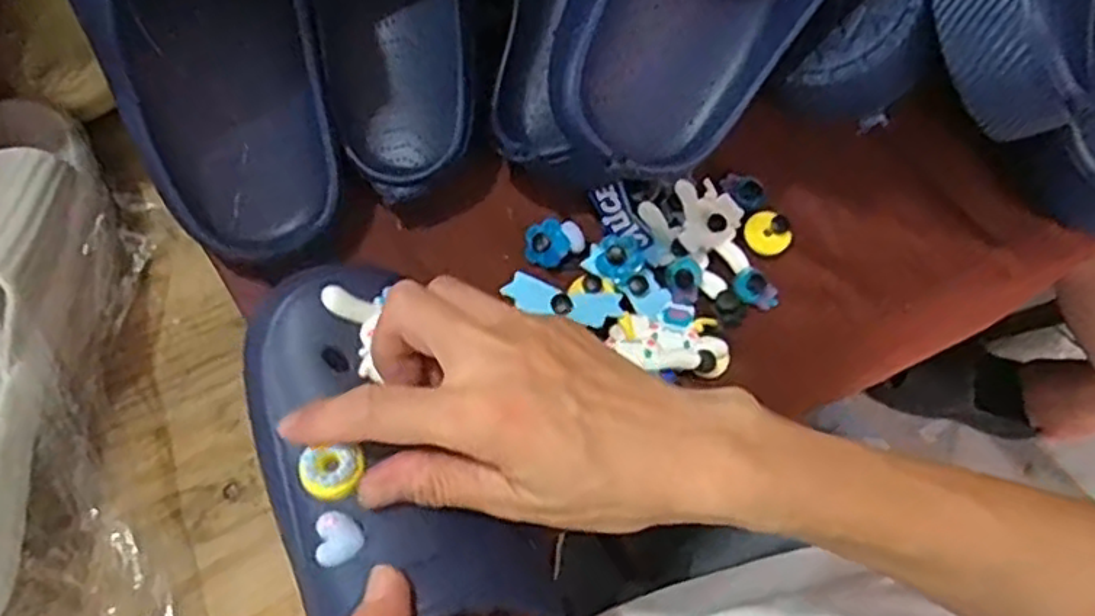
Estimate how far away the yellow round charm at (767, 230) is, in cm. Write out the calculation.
Edge pixels: (742, 234), (792, 234)
Actual size ≈ 2.7 cm
Apparent size = 792 - 742 = 50 px
Focal length ≈ 820 px
Depth = focal length * actual size / apparent size = 820 * 2.7 / 50 = 44.3 cm
